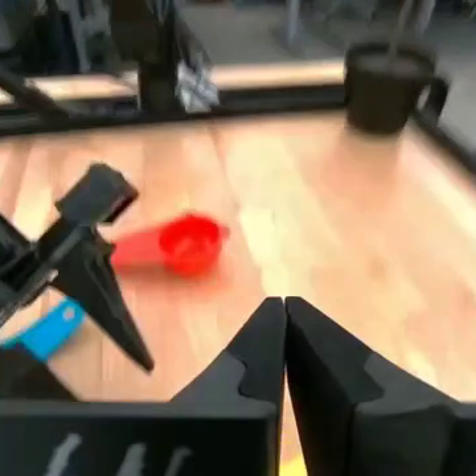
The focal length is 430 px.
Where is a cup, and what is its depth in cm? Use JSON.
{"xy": [389, 81], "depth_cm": 52.1}
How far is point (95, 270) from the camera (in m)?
0.228
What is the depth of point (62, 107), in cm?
56.1
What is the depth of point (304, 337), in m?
0.081
